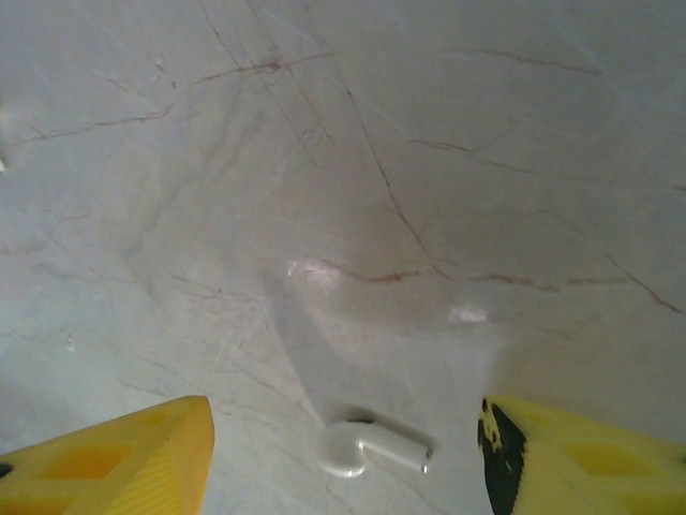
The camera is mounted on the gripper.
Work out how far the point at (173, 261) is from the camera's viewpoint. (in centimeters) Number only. 13.1
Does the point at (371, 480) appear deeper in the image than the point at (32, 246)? No.
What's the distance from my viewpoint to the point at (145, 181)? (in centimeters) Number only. 12.4
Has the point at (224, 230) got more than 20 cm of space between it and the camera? No.
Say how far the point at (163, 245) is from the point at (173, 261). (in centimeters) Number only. 0.6
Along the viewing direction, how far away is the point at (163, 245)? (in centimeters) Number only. 13.0
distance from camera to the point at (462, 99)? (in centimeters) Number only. 7.7
